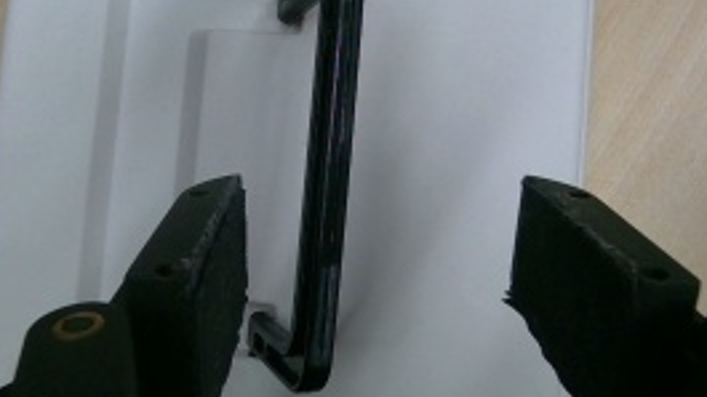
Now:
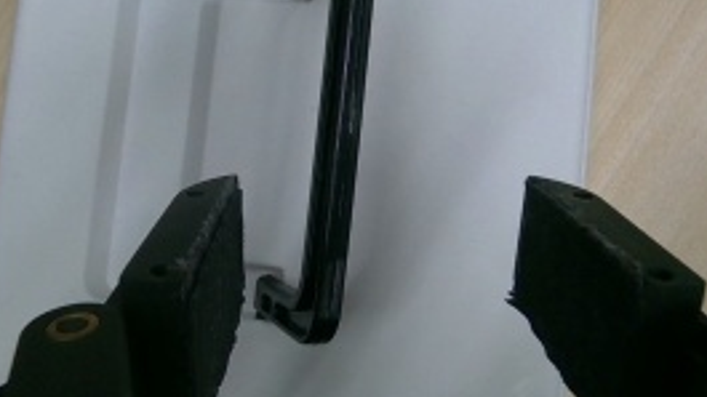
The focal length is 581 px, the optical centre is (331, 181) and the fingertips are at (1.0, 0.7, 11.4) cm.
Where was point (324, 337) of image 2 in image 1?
[317, 382]
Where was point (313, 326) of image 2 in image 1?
[306, 370]
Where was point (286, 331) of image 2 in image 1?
[278, 376]
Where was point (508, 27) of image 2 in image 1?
[500, 53]
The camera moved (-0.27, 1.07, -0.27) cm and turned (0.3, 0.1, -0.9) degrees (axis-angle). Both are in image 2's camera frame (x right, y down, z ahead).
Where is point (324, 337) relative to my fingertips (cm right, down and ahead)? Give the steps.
Match in image 1: (317, 382)
Lens distortion: small
Without the rotation = (317, 382) rotated by (-0.3, -0.1, 0.9) degrees = (313, 385)
Shift in y = 385 - 337 = 48 px
Pixels from centre = 385 - 181 = 204 px
Depth = (focal length * move down - pixels from centre * move ahead) / shift = (581 * 1.07 - 204 * (-0.27)) / 48 = (621.67 - (-55.08)) / 48 = 676.75 / 48 = 14.1 cm
Right of the camera = (x - centre x) * depth / focal length = (324 - 331) * 14.1 / 581 = -0.2 cm
Down from the camera = (y - centre y) * depth / focal length = (337 - 181) * 14.1 / 581 = 3.8 cm
Offset = (right, down, depth) - fingertips = (-0.2, 3.8, 14.1) - (1.0, 0.7, 11.4) = (-1.2, 3.1, 2.7) cm
Would closing now pinch that exact spot? no
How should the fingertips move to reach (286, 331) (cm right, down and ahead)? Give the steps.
Match in image 1: (278, 376)
Lens distortion: small
Without the rotation = (278, 376) rotated by (-0.3, -0.1, 0.9) degrees = (274, 379)
Shift in y = 379 - 331 = 48 px
Pixels from centre = 379 - 181 = 198 px
Depth = (focal length * move down - pixels from centre * move ahead) / shift = (581 * 1.07 - 198 * (-0.27)) / 48 = (621.67 - (-53.46)) / 48 = 675.13 / 48 = 14.1 cm
Right of the camera = (x - centre x) * depth / focal length = (286 - 331) * 14.1 / 581 = -1.1 cm
Down from the camera = (y - centre y) * depth / focal length = (331 - 181) * 14.1 / 581 = 3.6 cm
Offset = (right, down, depth) - fingertips = (-1.1, 3.6, 14.1) - (1.0, 0.7, 11.4) = (-2.1, 2.9, 2.7) cm
Would closing now pinch that exact spot? no
